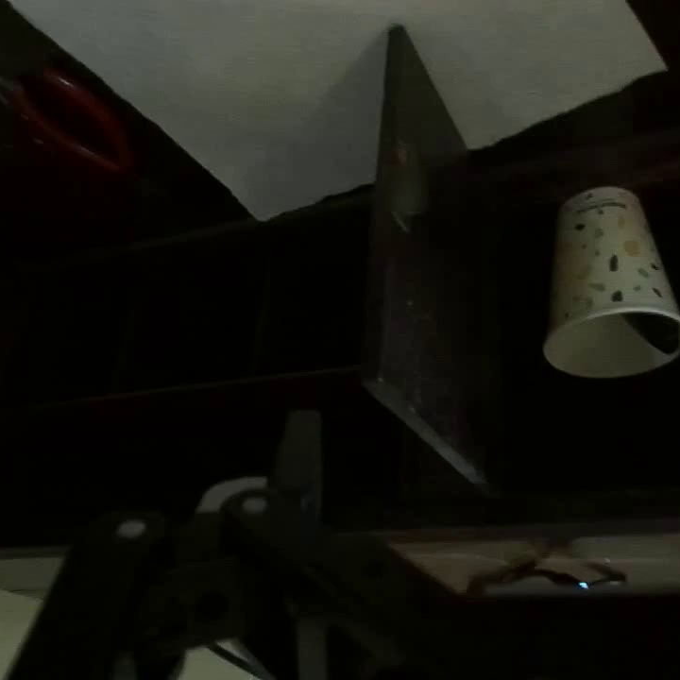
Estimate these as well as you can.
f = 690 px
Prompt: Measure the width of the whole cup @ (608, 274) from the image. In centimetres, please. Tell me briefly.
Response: The physical width of the whole cup @ (608, 274) comes out to 7.4 centimetres.

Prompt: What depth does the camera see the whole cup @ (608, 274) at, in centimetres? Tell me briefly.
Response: In this image, the depth of the whole cup @ (608, 274) is roughly 43.0 centimetres.

